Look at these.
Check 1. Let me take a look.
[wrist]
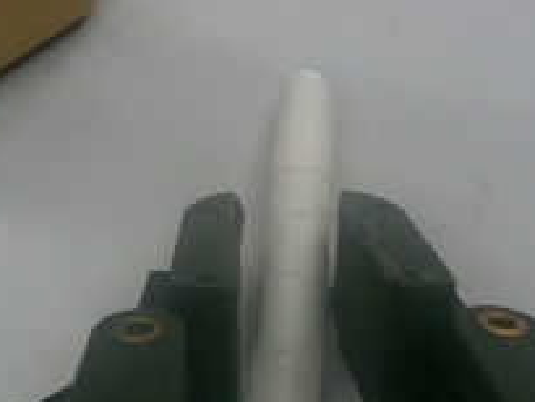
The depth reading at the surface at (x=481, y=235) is 117mm.
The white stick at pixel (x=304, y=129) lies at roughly 121mm from the camera.
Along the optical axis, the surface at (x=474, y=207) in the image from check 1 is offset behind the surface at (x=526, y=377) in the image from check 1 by 61mm.
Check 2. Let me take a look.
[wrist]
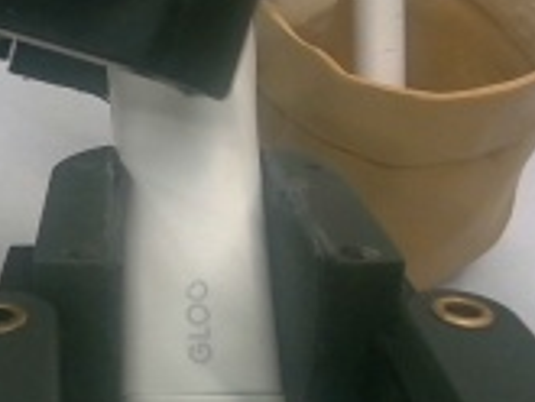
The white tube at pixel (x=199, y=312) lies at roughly 82mm from the camera.
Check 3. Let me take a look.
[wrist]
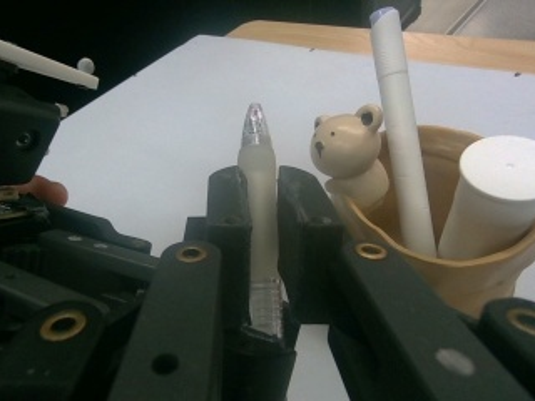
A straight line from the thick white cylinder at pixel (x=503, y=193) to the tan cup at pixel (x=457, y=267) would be 27mm long.
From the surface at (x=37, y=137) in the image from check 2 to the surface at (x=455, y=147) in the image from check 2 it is 147mm.
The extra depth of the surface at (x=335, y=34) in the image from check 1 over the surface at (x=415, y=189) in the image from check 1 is 23mm.
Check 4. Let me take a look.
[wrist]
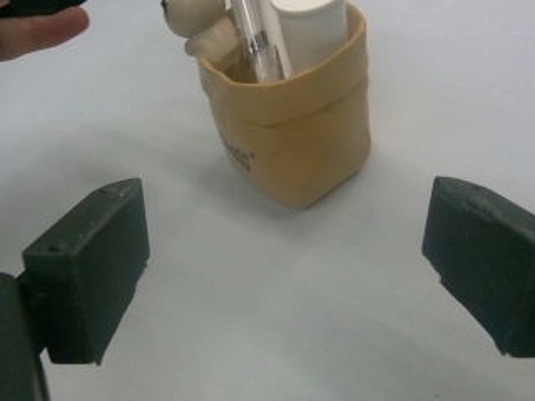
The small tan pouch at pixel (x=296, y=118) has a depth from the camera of 142mm.
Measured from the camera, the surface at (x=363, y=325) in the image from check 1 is 81mm away.
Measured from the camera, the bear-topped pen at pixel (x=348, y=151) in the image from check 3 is 136mm away.
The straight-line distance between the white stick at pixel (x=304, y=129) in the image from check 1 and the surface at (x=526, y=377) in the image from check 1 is 73mm.
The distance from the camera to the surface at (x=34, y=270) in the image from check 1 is 109mm.
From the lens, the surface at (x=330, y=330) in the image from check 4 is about 148mm away.
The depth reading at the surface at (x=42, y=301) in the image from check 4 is 65mm.
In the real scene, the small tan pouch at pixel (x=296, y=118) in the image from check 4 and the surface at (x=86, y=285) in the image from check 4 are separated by 99mm, point to point.
